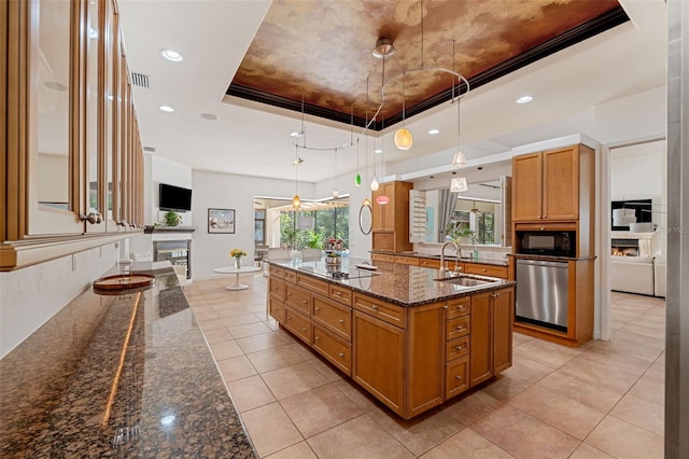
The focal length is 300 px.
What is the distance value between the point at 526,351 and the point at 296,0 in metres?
4.00

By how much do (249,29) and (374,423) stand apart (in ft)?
9.72

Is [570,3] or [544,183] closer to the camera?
[570,3]

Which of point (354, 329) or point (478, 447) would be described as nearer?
point (478, 447)

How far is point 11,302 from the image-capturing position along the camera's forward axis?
110cm

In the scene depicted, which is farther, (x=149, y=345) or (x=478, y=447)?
(x=478, y=447)

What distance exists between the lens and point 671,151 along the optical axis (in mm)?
431

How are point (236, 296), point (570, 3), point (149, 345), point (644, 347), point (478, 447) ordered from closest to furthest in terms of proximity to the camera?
point (149, 345) → point (478, 447) → point (570, 3) → point (644, 347) → point (236, 296)

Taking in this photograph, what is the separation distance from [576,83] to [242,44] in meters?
3.31

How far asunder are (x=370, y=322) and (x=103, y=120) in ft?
6.16

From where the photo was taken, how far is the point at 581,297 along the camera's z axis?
3.42m

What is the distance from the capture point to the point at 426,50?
2.97m

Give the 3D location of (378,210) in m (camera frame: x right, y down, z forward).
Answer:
(0.71, -0.40, 6.27)

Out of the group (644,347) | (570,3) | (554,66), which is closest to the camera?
(570,3)

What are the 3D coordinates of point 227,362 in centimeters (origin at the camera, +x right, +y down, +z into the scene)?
(-115, 131, 293)

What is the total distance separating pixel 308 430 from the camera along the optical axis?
1.96 metres

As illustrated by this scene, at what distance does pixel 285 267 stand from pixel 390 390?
193 cm

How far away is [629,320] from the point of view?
423 cm

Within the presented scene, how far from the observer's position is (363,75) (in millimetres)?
3404

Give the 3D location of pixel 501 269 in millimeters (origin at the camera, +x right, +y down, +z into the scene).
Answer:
(2096, 540, 3984)

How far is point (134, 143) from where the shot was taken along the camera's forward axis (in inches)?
82.0

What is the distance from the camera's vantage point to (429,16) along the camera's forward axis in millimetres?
2492

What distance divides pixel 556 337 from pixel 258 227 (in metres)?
7.88
